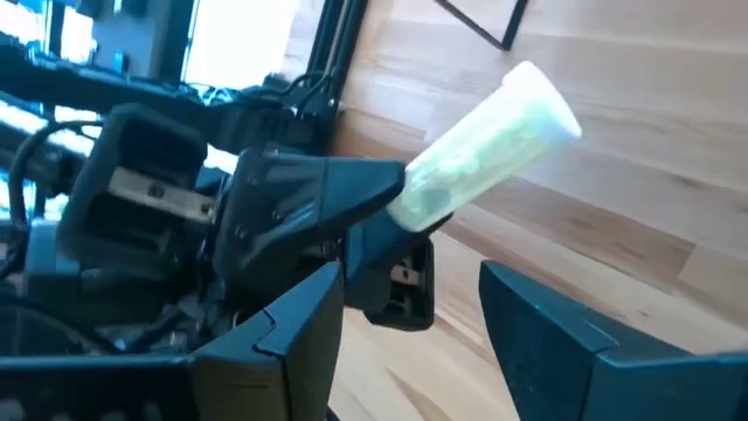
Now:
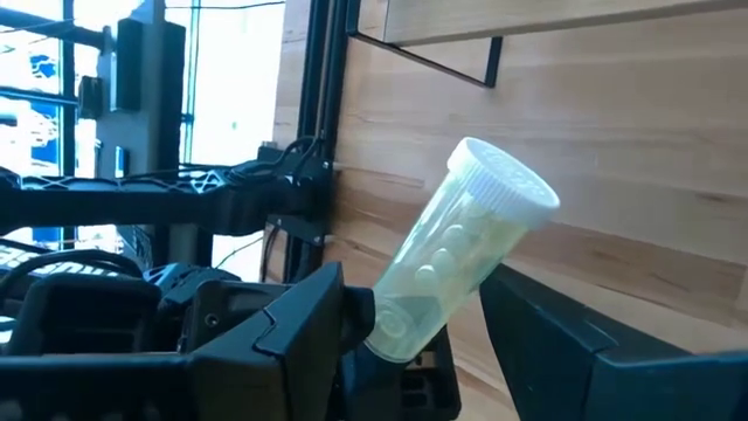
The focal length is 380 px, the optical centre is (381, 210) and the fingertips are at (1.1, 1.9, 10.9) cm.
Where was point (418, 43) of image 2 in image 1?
out of view
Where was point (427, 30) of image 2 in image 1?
out of view
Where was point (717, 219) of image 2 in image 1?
[682, 200]
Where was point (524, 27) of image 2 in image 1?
out of view
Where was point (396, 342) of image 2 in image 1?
[412, 215]
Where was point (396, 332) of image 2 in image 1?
[414, 207]
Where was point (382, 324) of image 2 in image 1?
[403, 197]
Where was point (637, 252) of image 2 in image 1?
[608, 221]
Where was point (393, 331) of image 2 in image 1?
[412, 205]
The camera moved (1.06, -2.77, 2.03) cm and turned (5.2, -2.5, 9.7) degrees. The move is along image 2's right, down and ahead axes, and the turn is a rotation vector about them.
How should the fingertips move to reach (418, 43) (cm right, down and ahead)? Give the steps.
Match in image 1: out of view, so can't triangulate
Depth by eye ≈ 26.2 cm
Right of the camera = (x − centre x) × depth ÷ focal length = (418 − 381) × 26.2 ÷ 380 = 2.6 cm
Down from the camera = (y − centre y) × depth ÷ focal length = (43 − 210) × 26.2 ÷ 380 = -11.5 cm
From the fingertips = (right, down, depth) − fingertips = (2.6, -11.5, 26.2) − (1.1, 1.9, 10.9) = (1.5, -13.4, 15.3) cm
Between the fingers? no
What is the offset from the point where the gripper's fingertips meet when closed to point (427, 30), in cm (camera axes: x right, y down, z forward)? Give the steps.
Match in image 1: out of view, so can't triangulate
Depth by eye ≈ 24.6 cm
Right of the camera = (x − centre x) × depth ÷ focal length = (427 − 381) × 24.6 ÷ 380 = 3.0 cm
Down from the camera = (y − centre y) × depth ÷ focal length = (30 − 210) × 24.6 ÷ 380 = -11.7 cm
From the fingertips = (right, down, depth) − fingertips = (3.0, -11.7, 24.6) − (1.1, 1.9, 10.9) = (1.9, -13.6, 13.7) cm
Between the fingers? no
